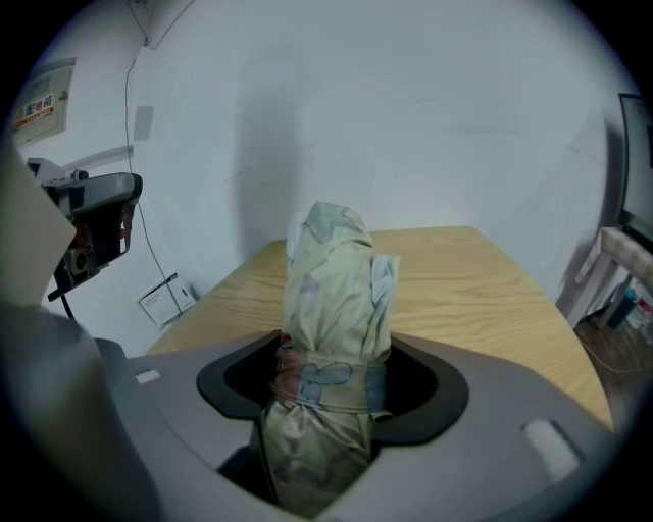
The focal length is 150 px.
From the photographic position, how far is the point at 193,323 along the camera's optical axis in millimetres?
215

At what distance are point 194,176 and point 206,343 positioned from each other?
0.659m

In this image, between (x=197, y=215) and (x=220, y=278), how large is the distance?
0.364 metres

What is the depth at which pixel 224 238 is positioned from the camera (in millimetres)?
586

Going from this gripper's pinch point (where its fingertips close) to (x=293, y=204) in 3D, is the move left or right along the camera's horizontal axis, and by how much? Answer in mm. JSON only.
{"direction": "left", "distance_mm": 95}

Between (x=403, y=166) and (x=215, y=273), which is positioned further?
(x=215, y=273)

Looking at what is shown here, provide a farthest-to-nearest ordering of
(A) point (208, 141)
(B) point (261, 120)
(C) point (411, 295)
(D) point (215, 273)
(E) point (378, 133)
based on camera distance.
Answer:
(D) point (215, 273), (A) point (208, 141), (B) point (261, 120), (E) point (378, 133), (C) point (411, 295)

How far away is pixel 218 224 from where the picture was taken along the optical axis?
0.556 m

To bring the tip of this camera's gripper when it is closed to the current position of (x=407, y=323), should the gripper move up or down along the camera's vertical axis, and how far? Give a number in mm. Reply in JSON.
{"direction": "down", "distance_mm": 20}

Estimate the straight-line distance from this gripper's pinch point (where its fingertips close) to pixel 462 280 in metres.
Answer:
0.212

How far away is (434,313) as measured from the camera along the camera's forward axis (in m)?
0.151

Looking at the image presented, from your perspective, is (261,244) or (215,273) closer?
(261,244)

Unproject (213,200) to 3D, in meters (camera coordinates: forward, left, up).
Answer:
(0.502, 0.449, 0.228)

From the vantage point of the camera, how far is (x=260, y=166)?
394 mm

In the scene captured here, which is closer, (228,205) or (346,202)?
(346,202)

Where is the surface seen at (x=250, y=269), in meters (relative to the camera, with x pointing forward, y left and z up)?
(0.359, 0.193, -0.029)

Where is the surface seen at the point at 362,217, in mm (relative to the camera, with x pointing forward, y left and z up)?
(399, -93, 109)

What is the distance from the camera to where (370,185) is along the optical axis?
1.145 ft

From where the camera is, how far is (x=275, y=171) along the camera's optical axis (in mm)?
393

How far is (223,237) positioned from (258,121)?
1.527 feet

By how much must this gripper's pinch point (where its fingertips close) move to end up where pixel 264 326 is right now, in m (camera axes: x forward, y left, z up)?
(0.085, 0.080, -0.041)

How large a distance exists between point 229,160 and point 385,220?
52.7cm

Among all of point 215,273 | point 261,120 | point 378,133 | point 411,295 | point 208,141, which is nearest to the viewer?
point 411,295

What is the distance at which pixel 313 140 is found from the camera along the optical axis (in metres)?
0.326

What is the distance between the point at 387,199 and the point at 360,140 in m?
0.156

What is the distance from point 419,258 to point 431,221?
0.171m

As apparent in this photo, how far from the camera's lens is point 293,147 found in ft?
1.138
